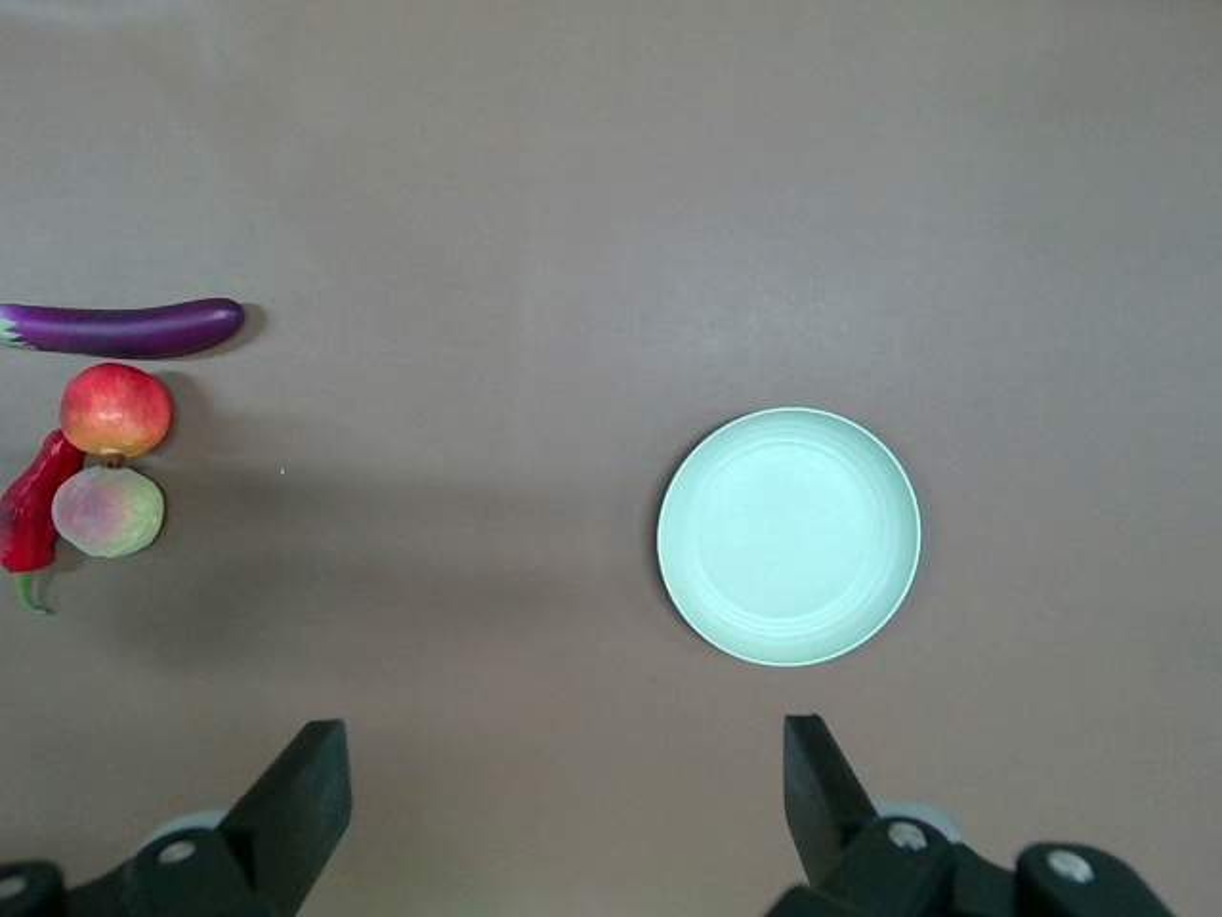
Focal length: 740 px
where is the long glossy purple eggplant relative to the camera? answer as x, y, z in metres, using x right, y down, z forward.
(-0.384, -0.108, 0.617)
